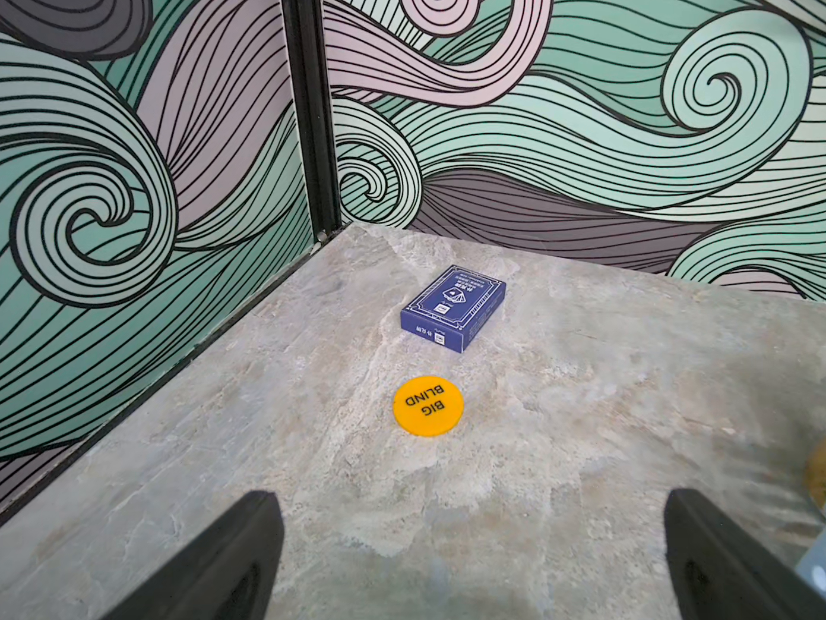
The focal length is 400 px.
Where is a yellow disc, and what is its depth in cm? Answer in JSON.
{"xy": [428, 400], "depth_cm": 28.2}
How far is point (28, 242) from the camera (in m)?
0.239
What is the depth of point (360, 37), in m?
0.450
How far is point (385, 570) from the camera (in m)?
0.198
